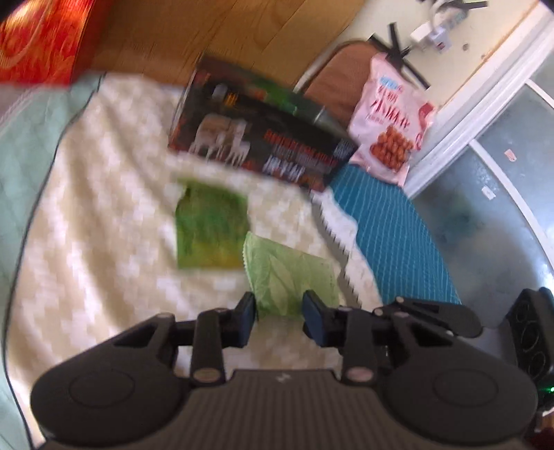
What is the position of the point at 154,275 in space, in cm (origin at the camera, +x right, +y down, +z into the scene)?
(-8.1, 2.3, 14.7)

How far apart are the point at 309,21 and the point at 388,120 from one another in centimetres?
23.7

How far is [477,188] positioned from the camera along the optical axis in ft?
1.66

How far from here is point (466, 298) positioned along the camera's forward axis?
52.2cm

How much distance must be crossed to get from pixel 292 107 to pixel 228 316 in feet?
1.09

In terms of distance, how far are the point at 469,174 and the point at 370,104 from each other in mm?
341

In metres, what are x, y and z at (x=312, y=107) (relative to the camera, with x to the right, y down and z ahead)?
(0.044, -0.198, 0.354)

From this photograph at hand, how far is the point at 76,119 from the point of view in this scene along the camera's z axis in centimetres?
17.1

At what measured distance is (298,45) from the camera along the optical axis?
0.35 meters

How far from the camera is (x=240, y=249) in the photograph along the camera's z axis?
197 mm

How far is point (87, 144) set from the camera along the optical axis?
0.545 feet

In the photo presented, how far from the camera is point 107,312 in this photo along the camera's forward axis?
0.11 m

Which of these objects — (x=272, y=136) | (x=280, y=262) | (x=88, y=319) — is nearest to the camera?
(x=88, y=319)

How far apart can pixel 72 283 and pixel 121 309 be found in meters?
0.04

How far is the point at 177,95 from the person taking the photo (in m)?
0.30

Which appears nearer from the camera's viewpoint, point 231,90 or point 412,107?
point 231,90

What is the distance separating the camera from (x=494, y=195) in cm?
46.6

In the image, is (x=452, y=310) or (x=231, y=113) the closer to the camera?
(x=452, y=310)

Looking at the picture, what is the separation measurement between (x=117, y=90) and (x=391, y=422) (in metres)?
0.37

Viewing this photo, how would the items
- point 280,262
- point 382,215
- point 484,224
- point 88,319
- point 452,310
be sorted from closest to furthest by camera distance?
point 88,319 < point 280,262 < point 452,310 < point 382,215 < point 484,224

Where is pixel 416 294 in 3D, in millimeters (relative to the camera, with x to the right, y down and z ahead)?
(187, 79, 323)

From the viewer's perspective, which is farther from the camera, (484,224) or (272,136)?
(484,224)

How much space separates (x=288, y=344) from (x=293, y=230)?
0.12 meters
